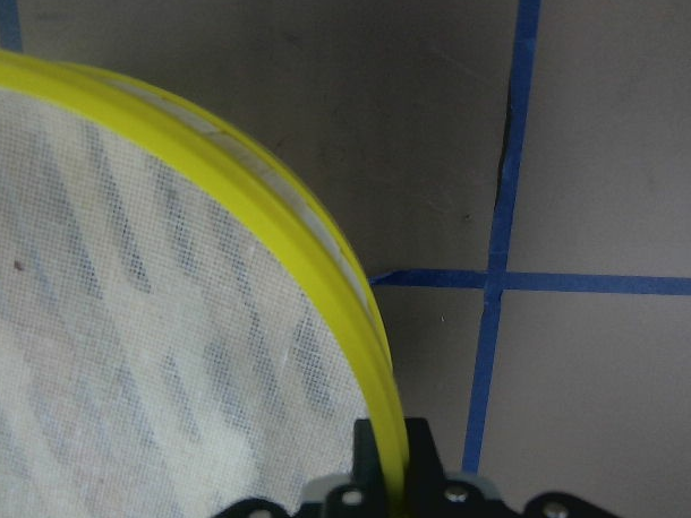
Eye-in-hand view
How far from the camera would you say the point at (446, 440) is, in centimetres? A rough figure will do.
30 cm
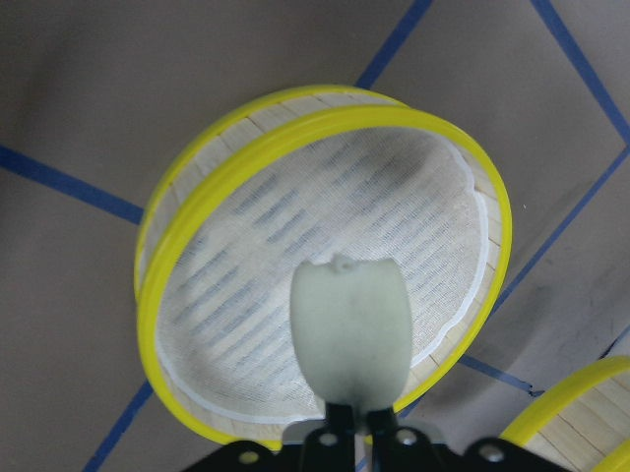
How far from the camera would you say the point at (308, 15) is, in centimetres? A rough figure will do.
23 cm
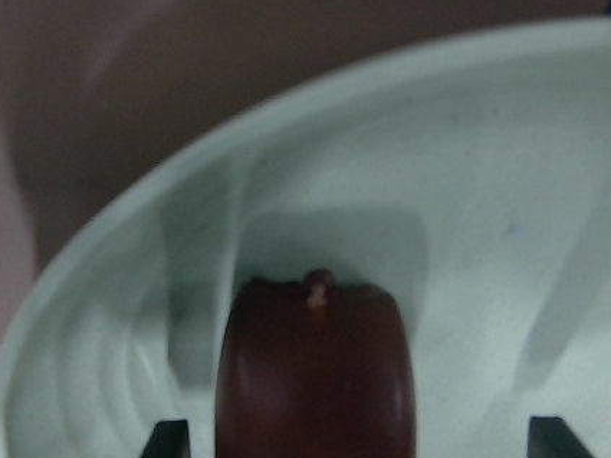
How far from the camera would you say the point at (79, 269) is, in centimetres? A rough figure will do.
10 cm
